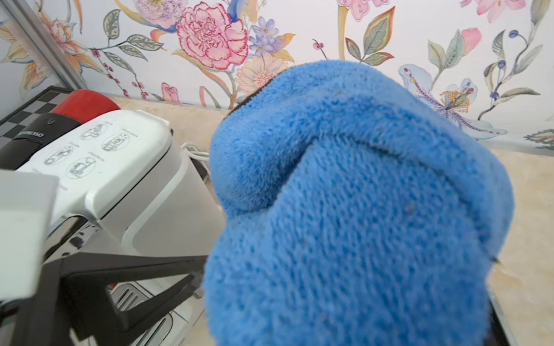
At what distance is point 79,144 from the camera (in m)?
0.280

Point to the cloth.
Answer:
(352, 241)

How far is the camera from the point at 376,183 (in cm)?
6.2

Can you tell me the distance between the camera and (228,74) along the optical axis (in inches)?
24.06

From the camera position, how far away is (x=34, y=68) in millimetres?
736

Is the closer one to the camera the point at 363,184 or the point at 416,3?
the point at 363,184

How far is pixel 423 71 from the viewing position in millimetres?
462

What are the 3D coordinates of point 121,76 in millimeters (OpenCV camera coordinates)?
(-372, -223, 725)

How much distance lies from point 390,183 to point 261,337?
1.57 inches

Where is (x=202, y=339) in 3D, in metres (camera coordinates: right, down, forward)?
(-0.091, 0.196, 0.388)

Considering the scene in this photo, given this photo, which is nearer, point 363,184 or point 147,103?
point 363,184

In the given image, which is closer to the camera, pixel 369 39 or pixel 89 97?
pixel 89 97

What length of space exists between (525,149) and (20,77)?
43.79 inches

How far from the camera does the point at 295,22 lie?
478 mm

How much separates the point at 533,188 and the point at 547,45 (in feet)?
0.704

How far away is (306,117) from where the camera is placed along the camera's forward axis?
2.74 inches

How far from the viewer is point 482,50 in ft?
1.329

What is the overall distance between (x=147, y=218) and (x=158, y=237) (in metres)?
0.026
